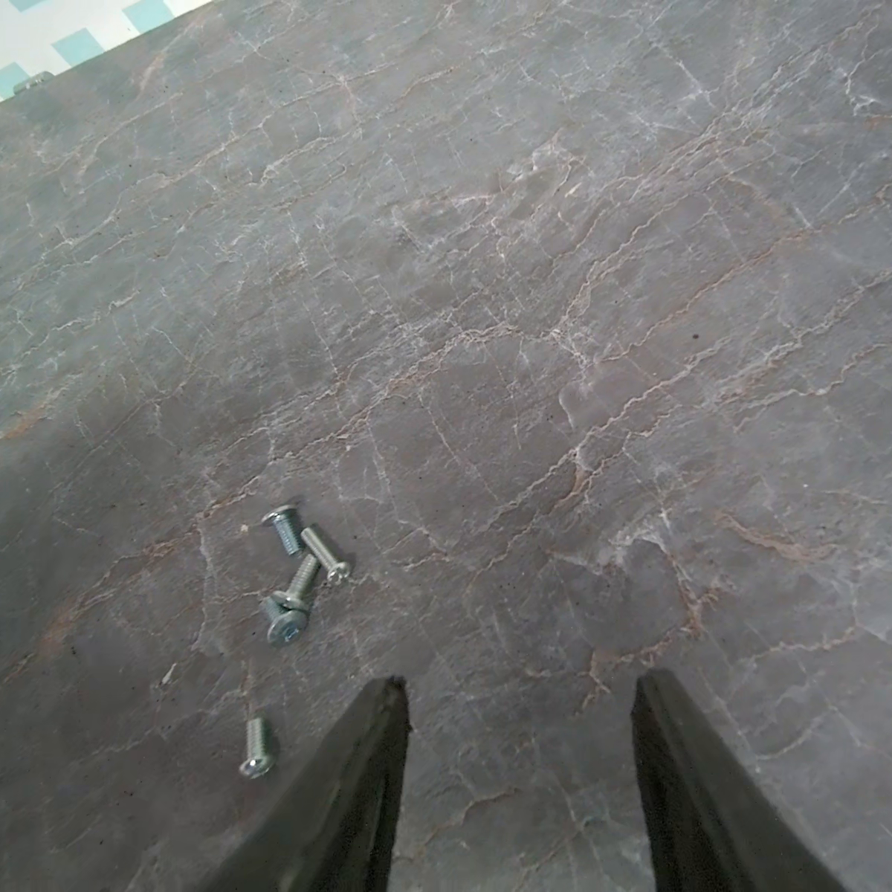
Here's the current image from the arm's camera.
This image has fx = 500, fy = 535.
The stubby screw at x=279, y=518 is at a depth of 18 cm.
